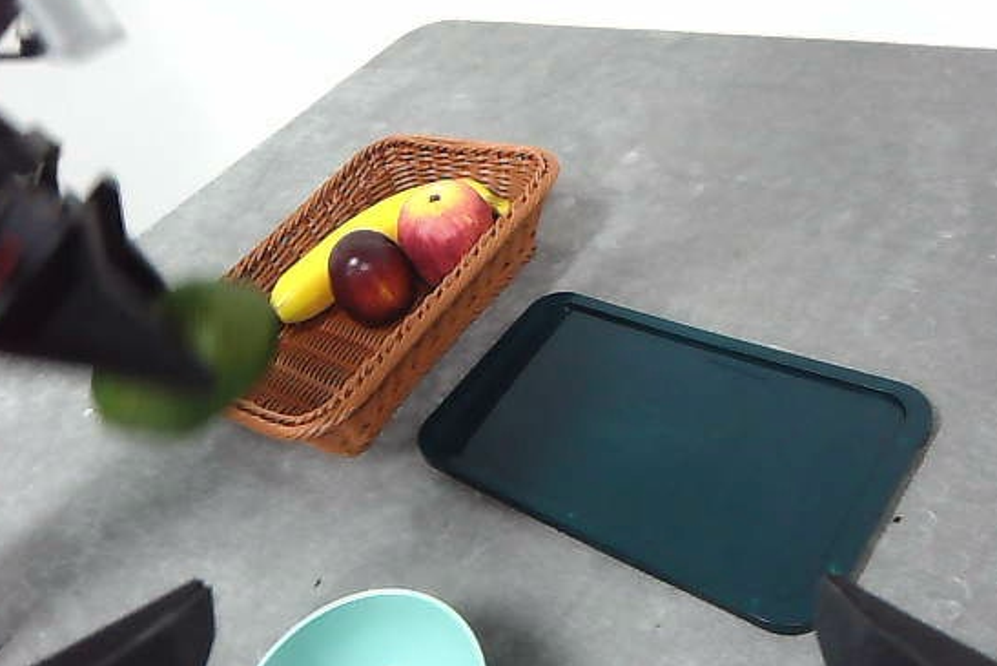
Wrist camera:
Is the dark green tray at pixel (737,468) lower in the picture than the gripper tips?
No.

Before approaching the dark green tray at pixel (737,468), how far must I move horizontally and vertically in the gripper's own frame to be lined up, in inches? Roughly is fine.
It's 5 in right and 5 in down.

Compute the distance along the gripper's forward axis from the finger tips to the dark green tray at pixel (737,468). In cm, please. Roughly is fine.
That'd be 30 cm.

